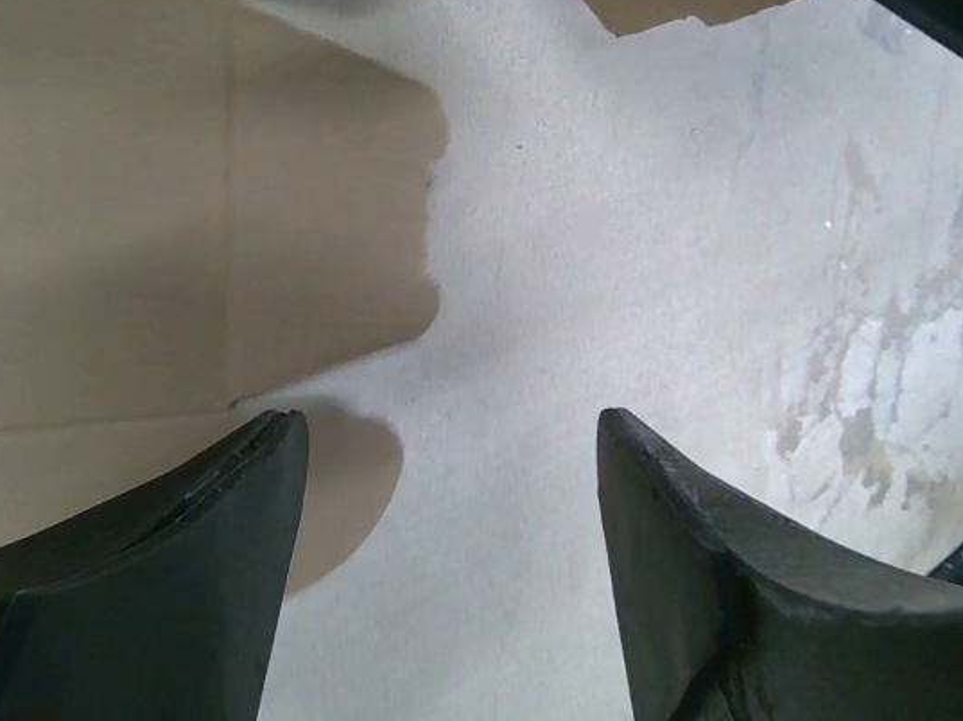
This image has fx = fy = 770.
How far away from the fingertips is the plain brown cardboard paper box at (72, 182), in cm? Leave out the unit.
9.3

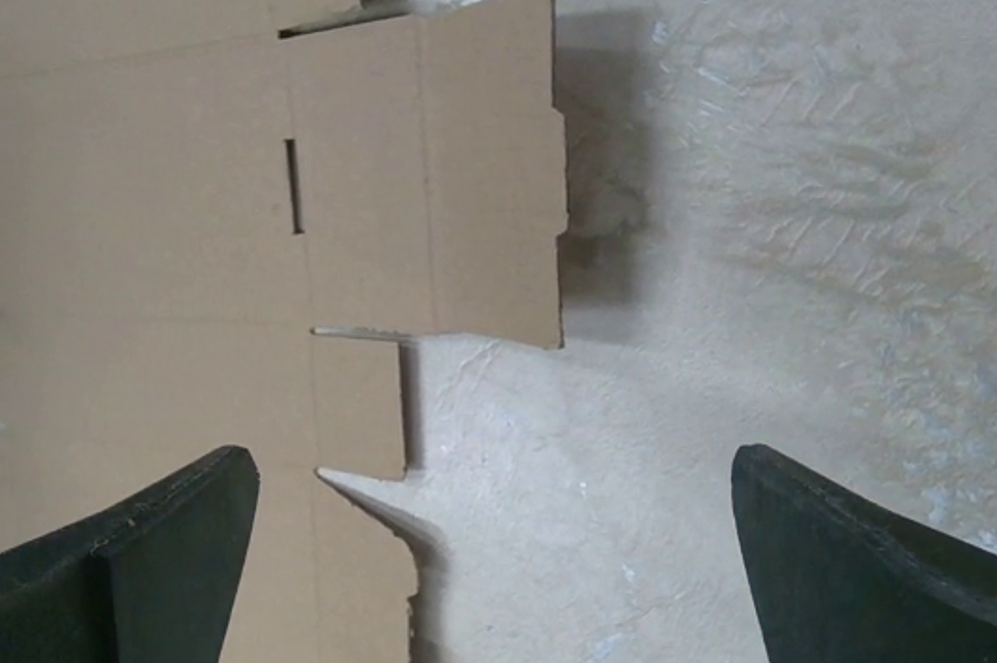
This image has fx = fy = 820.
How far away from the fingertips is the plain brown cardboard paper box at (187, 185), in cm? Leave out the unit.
19.2

